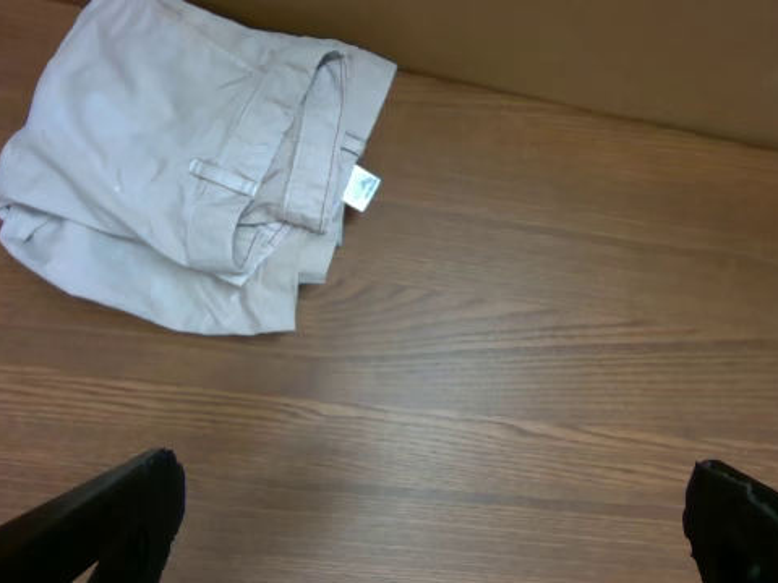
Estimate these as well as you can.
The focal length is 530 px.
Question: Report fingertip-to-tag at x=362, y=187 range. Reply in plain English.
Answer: The straight-line distance between the gripper tips and the tag at x=362, y=187 is 42.6 centimetres.

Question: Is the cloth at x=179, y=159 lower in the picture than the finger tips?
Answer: No.

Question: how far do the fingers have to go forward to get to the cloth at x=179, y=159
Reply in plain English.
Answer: Looking down the gripper's axis, the fingertips are behind the cloth at x=179, y=159 by 35.5 centimetres.

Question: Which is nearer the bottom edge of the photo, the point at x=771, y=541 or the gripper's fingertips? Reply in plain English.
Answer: The point at x=771, y=541 is closer to the bottom edge than the gripper's fingertips.

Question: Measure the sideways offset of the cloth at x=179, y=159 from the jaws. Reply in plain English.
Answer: Measured left/right from the fingertips, the cloth at x=179, y=159 sits 20.9 centimetres to the left.

